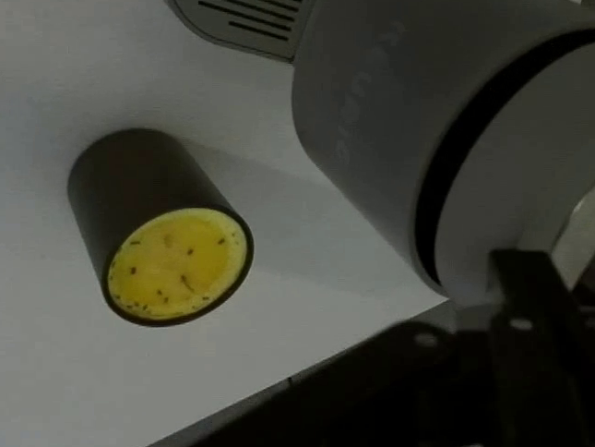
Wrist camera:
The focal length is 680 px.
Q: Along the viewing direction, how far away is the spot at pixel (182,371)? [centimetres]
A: I'd say 63.2 centimetres.
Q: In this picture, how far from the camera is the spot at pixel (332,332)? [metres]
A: Looks like 0.698 metres.
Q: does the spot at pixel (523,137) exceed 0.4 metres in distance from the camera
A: No.
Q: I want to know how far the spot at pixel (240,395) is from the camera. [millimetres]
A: Close to 689 millimetres.
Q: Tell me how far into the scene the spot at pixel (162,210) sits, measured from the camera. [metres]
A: 0.406 metres.
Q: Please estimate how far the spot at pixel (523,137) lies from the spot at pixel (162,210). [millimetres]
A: The distance is about 258 millimetres.
